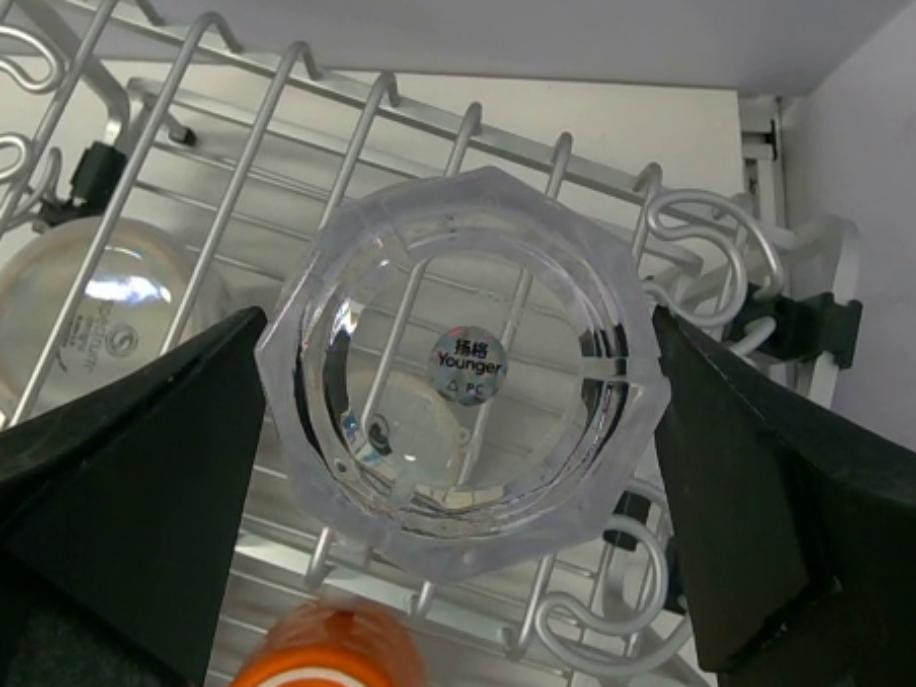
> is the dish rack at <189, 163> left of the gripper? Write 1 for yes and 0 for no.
1
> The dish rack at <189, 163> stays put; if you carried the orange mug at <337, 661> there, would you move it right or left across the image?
left
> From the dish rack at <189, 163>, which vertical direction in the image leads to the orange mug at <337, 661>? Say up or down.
down
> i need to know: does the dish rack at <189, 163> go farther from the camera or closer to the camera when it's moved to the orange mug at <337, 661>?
closer
